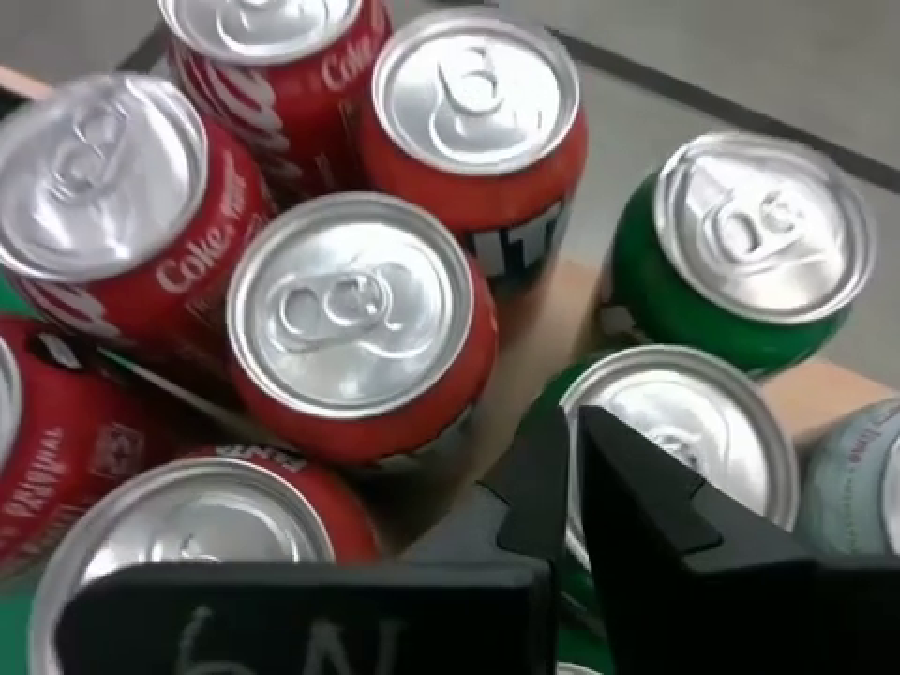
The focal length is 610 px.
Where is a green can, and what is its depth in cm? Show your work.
Location: (743, 246)
Edges: (622, 215), (864, 285)
Apparent span = sqrt((864 - 622)^2 + (285 - 215)^2) = 252 px
Real span: about 6.1 cm
Depth = focal length * real span / apparent span = 610 * 6.1 / 252 = 14.8 cm
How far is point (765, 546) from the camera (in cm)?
6.0
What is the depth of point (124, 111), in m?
0.140
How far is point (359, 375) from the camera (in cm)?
12.7
